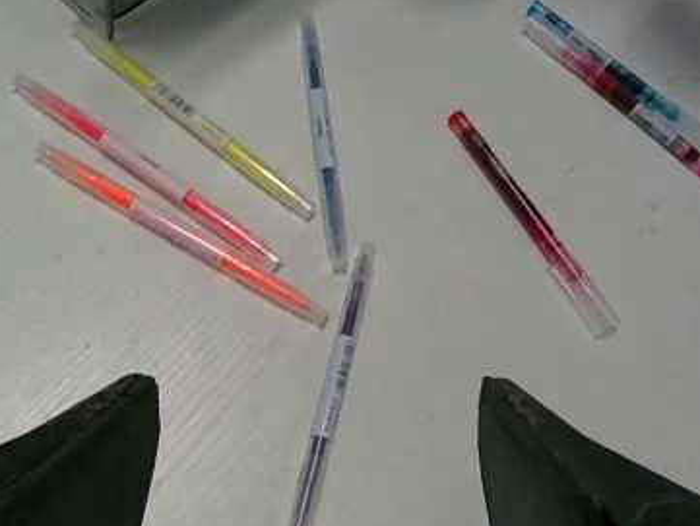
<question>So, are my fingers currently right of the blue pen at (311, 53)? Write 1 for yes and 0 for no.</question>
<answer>1</answer>
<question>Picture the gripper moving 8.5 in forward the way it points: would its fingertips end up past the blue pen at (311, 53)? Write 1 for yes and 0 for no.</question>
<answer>0</answer>
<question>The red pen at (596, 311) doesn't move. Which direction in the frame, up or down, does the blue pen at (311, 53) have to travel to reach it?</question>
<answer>down</answer>
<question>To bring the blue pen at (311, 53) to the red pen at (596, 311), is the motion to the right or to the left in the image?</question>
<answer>right</answer>
